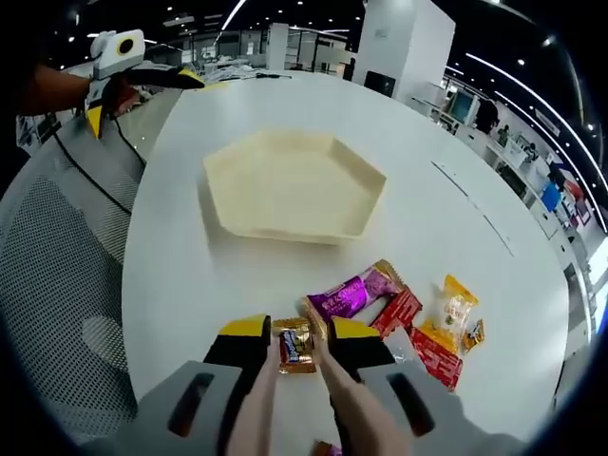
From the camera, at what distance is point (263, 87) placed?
66.2 centimetres

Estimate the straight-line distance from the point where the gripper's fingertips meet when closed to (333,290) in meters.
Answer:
0.033

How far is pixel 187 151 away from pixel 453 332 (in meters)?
0.434

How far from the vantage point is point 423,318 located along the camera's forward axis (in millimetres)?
149

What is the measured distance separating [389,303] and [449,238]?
0.159 metres

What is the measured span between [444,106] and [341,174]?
261.6cm

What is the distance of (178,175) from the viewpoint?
24.2 cm

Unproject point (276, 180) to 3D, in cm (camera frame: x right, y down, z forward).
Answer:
(-3.0, -6.1, 24.2)

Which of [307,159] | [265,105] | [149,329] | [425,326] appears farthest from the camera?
[265,105]

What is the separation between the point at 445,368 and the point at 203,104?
76.9 centimetres

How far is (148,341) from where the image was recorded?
0.109 m

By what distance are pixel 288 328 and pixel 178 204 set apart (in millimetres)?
187

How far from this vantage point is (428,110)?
193.1 centimetres

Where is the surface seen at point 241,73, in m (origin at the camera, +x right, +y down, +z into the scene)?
(-0.359, -0.949, 0.905)

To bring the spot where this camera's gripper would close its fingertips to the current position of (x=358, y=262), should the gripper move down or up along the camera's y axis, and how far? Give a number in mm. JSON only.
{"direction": "up", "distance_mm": 24}

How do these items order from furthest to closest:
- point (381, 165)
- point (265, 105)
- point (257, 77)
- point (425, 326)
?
point (257, 77) → point (265, 105) → point (381, 165) → point (425, 326)

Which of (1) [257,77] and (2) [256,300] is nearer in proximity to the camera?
(2) [256,300]

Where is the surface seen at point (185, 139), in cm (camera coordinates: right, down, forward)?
(-22.4, -17.7, 31.5)

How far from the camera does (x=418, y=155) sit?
388mm

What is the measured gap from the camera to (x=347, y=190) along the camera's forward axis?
243 millimetres

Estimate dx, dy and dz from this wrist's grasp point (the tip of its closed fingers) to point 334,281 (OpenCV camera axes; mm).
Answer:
(18, -10, 41)

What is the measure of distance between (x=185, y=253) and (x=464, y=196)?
481mm

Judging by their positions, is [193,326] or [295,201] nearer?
[193,326]

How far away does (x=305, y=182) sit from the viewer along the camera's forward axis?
245 mm

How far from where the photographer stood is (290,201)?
22.1 cm

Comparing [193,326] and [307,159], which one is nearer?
[193,326]

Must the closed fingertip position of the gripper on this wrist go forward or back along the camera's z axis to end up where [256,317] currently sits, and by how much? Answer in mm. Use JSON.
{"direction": "back", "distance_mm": 29}
